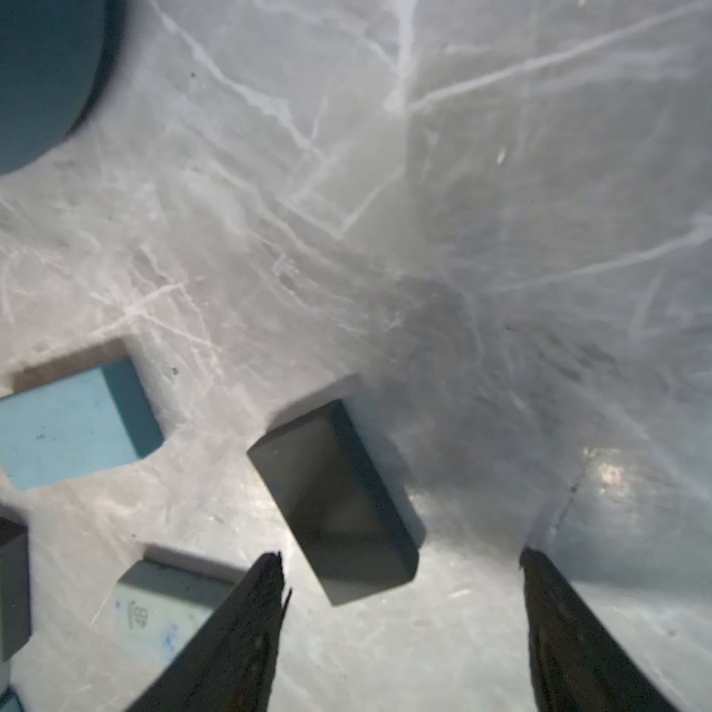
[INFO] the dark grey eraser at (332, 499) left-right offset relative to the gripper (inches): left: 0.7
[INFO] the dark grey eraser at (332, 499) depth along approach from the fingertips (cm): 0.8
